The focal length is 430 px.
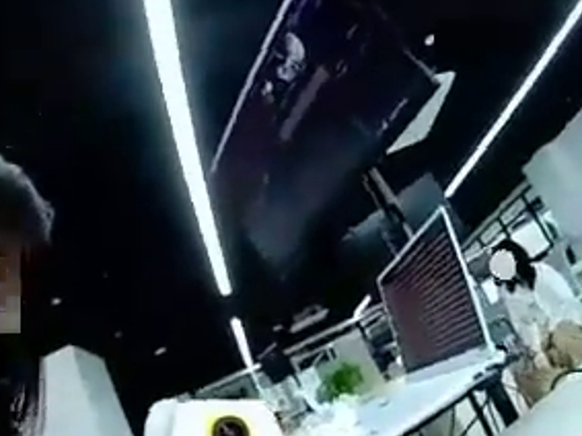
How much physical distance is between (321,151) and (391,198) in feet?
0.60

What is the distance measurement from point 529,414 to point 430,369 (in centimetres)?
21.7

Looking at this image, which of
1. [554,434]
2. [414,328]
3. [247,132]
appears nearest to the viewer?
[554,434]

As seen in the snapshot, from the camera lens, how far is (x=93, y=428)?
3523 mm

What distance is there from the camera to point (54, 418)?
3526mm

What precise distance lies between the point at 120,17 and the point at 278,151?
5.598 feet

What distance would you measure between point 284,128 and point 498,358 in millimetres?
607

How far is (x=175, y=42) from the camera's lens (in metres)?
1.95

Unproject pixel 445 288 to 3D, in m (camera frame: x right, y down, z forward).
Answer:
(0.258, 0.115, 0.689)

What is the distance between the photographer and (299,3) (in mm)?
779

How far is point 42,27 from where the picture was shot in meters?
1.86

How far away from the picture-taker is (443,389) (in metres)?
0.61

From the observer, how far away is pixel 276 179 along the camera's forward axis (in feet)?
3.15

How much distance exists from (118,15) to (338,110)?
1.84 m

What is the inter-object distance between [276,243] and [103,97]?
1936 millimetres

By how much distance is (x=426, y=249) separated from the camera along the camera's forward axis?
0.74 meters

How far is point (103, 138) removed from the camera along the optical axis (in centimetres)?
263.9

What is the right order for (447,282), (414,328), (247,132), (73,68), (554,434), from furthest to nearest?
(73,68) → (247,132) → (414,328) → (447,282) → (554,434)

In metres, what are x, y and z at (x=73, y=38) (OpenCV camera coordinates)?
(-1.172, -1.007, 1.998)

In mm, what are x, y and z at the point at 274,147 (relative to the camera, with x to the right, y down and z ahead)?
(-36, -156, 942)

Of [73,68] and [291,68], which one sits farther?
[73,68]

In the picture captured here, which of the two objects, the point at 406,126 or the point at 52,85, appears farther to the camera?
the point at 52,85
